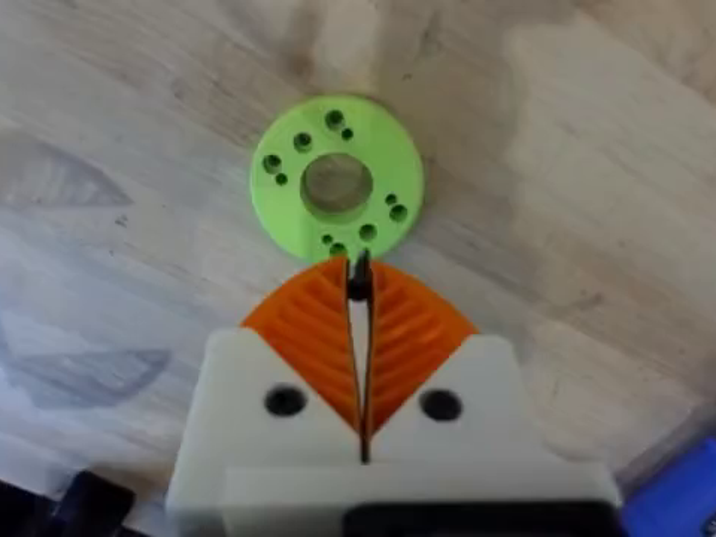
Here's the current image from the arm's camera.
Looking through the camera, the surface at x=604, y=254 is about 31.8cm away.
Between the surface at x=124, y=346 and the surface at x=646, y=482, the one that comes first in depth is the surface at x=124, y=346.
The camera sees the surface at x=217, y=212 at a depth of 30.3cm.
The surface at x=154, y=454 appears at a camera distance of 38.9cm.
